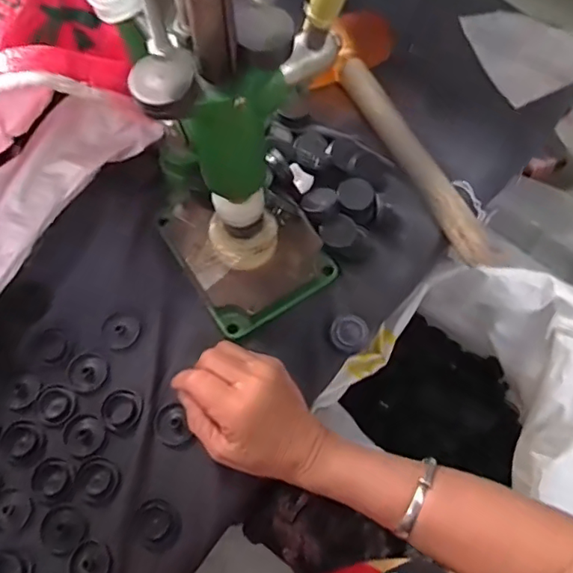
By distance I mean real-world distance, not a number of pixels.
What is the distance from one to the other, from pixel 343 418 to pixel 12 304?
34.3 centimetres

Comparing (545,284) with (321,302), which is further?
(545,284)

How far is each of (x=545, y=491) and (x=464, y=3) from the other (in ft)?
1.762

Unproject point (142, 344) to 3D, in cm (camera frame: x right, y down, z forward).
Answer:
(-12.4, 5.0, 45.9)

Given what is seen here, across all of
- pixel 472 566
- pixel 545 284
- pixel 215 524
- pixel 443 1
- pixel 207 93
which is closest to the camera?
pixel 207 93

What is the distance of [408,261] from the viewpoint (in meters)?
0.495

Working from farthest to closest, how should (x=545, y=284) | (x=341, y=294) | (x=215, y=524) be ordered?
1. (x=545, y=284)
2. (x=341, y=294)
3. (x=215, y=524)

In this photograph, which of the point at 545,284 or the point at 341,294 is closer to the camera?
the point at 341,294

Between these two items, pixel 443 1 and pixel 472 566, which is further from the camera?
pixel 443 1

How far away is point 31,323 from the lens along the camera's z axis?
46.6 cm

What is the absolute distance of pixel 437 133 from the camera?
1.802ft

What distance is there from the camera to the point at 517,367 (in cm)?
64.0

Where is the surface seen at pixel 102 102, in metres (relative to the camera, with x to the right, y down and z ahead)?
(-0.169, -0.169, 0.489)

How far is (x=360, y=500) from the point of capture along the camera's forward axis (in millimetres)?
394

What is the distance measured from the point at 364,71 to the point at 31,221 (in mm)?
340

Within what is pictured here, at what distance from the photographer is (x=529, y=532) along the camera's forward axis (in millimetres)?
355

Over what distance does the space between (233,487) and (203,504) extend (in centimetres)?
2.7

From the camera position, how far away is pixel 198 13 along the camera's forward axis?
249 millimetres

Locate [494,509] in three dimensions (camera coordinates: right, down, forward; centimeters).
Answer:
(14.2, 15.2, 36.8)

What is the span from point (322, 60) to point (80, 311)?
0.960 feet

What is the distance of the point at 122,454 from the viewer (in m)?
0.428

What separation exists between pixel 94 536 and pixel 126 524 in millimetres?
25

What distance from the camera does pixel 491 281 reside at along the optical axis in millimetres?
570
